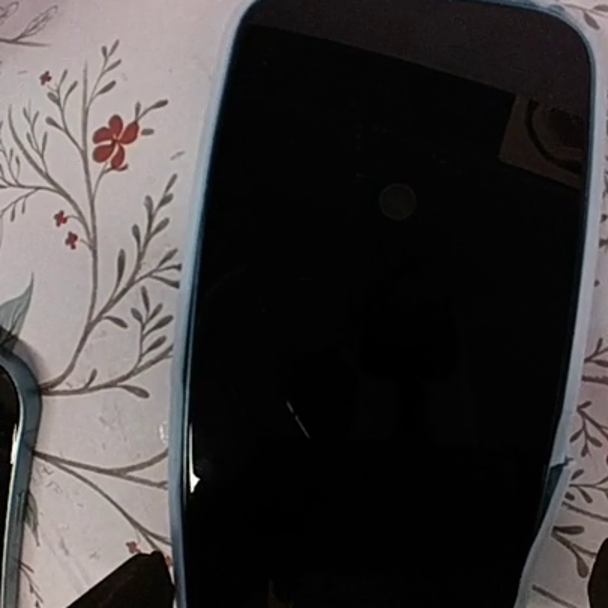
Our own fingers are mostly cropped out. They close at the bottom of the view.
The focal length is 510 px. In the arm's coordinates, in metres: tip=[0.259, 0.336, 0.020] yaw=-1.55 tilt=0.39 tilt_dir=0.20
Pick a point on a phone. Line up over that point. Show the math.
Phone: at (392, 266)
Where the gripper would land: (380, 582)
Gap right in the image: about 0.003 m
Gap up in the image: about 0.063 m
Image right, in the arm's axes = (cos(yaw), sin(yaw)) = (cos(-1.55), sin(-1.55)) = (0.021, -1.000)
Image up, in the arm's axes = (-sin(yaw), cos(yaw)) = (1.000, 0.021)
Move = gap right * image right + gap up * image up = 0.003 * (0.021, -1.000) + 0.063 * (1.000, 0.021) = (0.063, -0.002) m
New position = tip + move = (0.259, 0.336) + (0.063, -0.002) = (0.322, 0.334) m
Length of the move = sqrt(0.063^2 + (-0.002)^2) = 0.063 m
Already lined up (within 0.02 m)? 0.063 >= 0.02, so no
